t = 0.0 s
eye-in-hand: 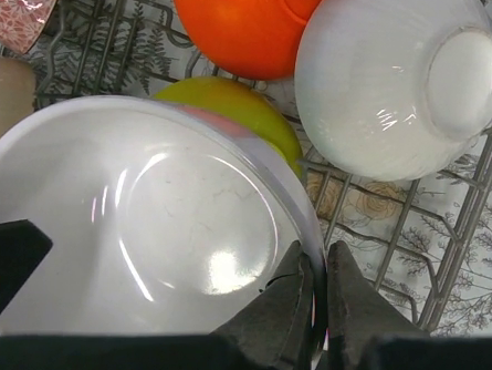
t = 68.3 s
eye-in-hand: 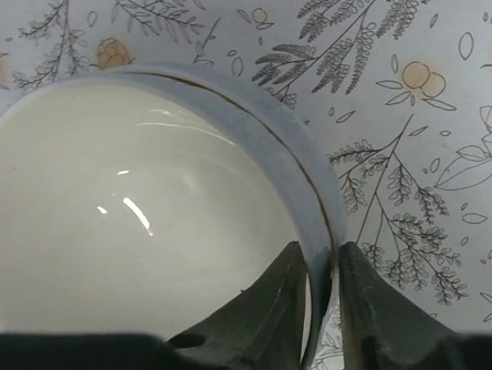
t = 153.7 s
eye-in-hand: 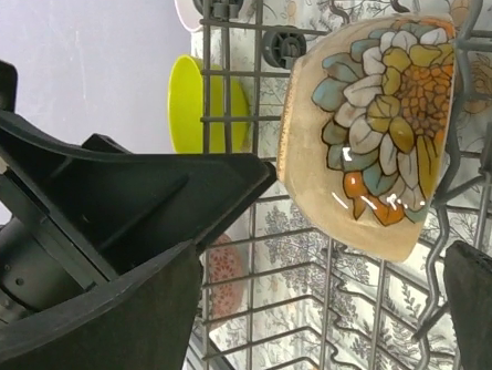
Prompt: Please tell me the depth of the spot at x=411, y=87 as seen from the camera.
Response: 6.4 inches.

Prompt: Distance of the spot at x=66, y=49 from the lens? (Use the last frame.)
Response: 23.0 inches.

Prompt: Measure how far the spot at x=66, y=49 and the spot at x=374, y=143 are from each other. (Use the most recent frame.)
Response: 19.8 inches.

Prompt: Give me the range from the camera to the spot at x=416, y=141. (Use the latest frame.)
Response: 6.4 inches.

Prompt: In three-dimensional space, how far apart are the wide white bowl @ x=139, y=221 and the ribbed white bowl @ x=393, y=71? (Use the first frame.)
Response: 5.0 inches.

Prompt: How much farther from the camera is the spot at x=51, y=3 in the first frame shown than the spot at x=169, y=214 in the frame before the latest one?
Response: 4.5 inches.

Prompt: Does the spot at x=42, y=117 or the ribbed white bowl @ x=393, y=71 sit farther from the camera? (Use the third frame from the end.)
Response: The ribbed white bowl @ x=393, y=71.

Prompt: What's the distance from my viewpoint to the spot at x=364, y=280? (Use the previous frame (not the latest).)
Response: 4.0 inches.

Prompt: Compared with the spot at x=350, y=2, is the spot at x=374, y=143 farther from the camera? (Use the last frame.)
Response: No.

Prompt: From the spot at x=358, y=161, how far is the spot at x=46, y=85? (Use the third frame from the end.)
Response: 10.4 inches.

